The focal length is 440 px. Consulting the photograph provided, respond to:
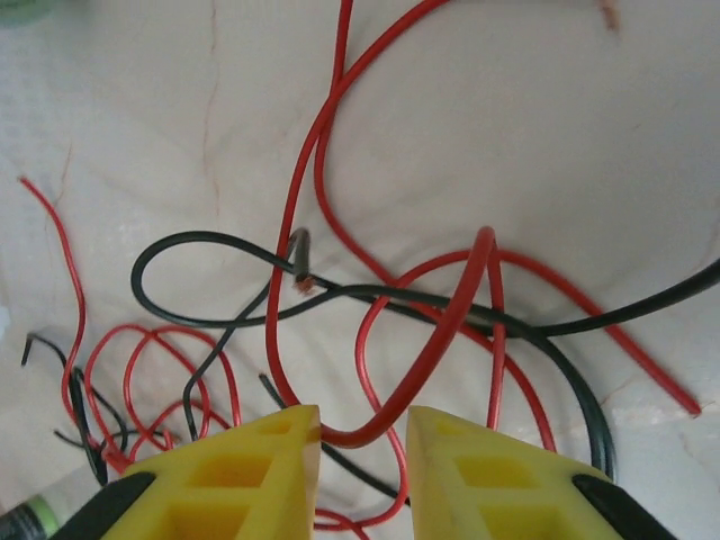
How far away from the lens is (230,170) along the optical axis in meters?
0.172

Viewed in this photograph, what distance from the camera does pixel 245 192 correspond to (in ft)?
0.560

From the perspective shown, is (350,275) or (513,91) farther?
(350,275)

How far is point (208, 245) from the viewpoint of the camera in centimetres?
19.1

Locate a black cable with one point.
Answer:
(372, 296)

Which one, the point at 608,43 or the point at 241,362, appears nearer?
the point at 608,43

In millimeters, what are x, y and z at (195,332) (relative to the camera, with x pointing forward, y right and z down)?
(211, -78, 30)

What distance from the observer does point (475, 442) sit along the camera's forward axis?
7.4cm

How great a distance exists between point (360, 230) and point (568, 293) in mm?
66

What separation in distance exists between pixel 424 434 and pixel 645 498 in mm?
89

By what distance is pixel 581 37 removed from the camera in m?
0.102

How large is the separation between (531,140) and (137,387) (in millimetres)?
247

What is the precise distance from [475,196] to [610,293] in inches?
1.70

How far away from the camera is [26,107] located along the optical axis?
0.785 ft

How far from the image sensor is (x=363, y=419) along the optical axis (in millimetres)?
170

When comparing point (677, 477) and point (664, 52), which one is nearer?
point (664, 52)

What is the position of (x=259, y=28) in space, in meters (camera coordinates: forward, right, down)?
(0.148, -0.033, -0.081)

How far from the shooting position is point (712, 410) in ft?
0.355
